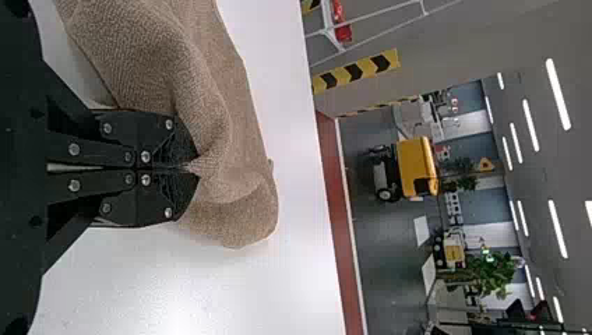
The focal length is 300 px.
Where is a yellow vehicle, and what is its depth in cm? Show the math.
Pixel: (404, 162)
Endpoints: (400, 141), (409, 196)
Span in pixels = √((409 − 400)² + (196 − 141)²) = 56 px
Real span ≈ 71.5 cm
Distance = focal length × real span / span in pixels = 300 × 71.5 / 56 = 383.0 cm
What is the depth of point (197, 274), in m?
0.273
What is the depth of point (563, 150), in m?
5.326
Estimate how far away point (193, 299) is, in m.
0.263
